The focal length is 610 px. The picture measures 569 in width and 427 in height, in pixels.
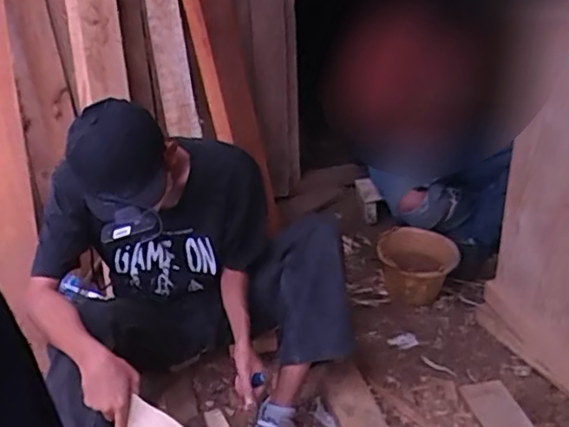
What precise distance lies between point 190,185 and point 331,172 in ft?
2.94

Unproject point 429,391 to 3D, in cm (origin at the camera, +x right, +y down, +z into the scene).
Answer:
(35.3, 43.3, 147.3)

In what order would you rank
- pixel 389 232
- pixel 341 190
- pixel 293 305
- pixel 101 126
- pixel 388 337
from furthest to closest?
1. pixel 341 190
2. pixel 389 232
3. pixel 388 337
4. pixel 293 305
5. pixel 101 126

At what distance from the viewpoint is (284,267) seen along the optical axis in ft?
4.31

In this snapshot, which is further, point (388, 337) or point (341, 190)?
point (341, 190)

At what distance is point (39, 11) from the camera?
5.747ft

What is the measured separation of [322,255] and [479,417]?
52.5 cm

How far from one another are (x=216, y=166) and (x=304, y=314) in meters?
0.39

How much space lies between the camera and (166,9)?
1.77 meters

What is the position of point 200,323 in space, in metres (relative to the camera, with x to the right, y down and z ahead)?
(-0.197, 0.258, 1.424)

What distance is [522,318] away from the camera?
1496mm

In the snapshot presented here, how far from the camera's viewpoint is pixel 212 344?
4.739 ft

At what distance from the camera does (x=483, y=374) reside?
148.2cm

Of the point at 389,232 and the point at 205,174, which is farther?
the point at 389,232

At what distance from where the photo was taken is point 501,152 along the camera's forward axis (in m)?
1.85

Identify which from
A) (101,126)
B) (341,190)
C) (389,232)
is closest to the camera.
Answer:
(101,126)

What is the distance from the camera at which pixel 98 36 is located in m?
1.67

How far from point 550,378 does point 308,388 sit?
0.58m

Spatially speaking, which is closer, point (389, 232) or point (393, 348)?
point (393, 348)

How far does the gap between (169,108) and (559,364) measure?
4.034ft

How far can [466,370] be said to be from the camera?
150.2 centimetres

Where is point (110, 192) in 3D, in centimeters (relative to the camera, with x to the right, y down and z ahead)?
(-30.3, -3.7, 105.6)

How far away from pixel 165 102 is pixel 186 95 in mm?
67
